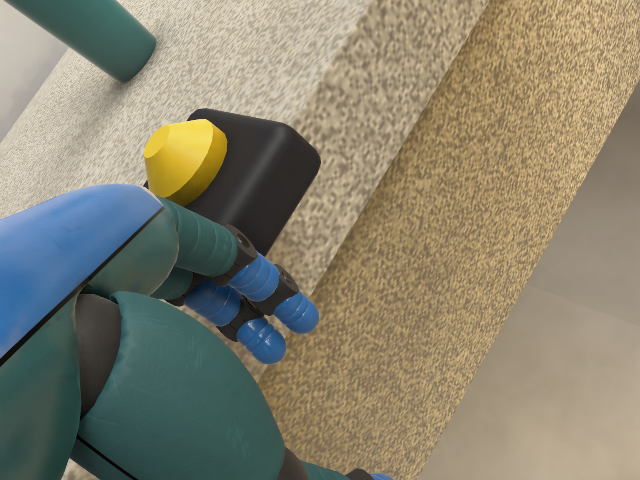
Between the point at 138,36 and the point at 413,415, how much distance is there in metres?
0.445

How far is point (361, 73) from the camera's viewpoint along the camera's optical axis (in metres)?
0.291

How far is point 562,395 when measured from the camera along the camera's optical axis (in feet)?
2.775

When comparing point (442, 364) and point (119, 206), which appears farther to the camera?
point (442, 364)

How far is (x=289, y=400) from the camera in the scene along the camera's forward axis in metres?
0.374

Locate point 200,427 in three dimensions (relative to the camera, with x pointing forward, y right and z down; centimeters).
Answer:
(8.2, -2.0, 3.1)

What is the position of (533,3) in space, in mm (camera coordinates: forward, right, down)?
(419, 178, -197)

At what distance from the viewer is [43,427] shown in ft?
0.209

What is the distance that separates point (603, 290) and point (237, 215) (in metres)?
0.879

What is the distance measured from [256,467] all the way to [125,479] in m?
0.022

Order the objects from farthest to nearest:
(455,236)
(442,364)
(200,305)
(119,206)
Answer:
(442,364)
(455,236)
(200,305)
(119,206)

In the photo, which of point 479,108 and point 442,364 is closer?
point 479,108

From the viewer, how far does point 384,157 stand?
321 mm

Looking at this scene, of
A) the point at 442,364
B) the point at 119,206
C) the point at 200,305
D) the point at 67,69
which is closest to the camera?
the point at 119,206

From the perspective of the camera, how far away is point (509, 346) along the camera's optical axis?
938 millimetres

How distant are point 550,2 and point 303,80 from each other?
280 mm

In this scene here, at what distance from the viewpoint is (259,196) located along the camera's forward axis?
19.1 centimetres

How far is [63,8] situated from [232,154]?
33.1cm

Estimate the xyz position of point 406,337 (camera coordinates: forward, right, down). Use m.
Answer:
(0.442, 0.076, 0.086)

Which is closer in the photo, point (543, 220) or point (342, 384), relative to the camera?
point (342, 384)

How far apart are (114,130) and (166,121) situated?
0.094 meters

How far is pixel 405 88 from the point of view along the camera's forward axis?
315 mm

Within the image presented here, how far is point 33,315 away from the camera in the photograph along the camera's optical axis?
0.068m
